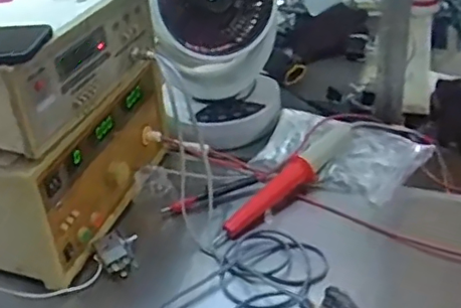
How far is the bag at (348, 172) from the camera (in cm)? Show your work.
Opposite edges: (249, 163), (432, 148)
Real span: about 26.7 cm
Span in pixels = sqrt((432 - 249)^2 + (163 - 148)^2) = 184 px
Focal length: about 590 px
Distance = focal length * real span / span in pixels = 590 * 26.7 / 184 = 85.6 cm
